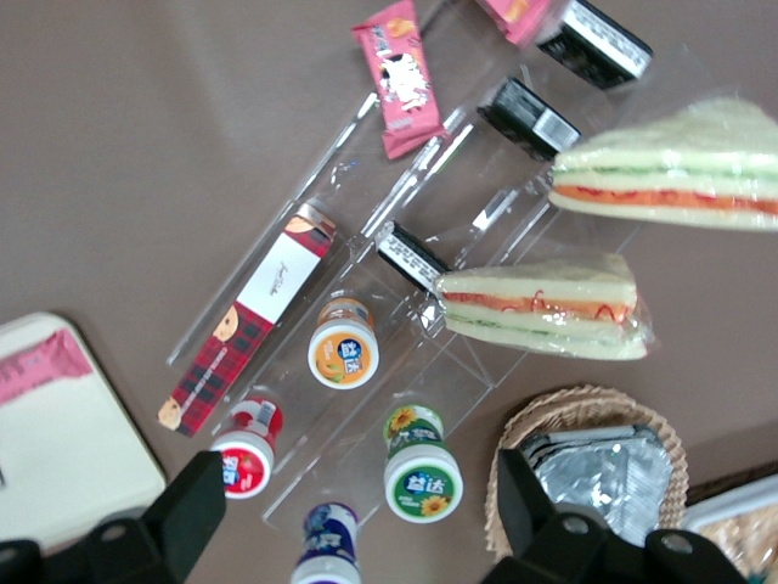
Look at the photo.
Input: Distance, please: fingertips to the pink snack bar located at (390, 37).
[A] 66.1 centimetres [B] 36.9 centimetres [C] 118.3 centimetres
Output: B
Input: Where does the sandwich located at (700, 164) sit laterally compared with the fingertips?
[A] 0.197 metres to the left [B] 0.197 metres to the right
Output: B
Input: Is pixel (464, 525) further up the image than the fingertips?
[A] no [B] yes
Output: A
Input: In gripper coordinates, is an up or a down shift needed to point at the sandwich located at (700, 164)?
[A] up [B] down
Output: A
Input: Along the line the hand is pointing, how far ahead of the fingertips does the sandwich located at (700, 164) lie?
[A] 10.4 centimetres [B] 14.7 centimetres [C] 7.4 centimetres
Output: B
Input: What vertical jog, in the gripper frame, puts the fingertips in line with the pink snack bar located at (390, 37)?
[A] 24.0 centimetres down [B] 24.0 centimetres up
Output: B
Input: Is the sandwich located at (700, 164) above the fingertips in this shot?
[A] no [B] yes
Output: B
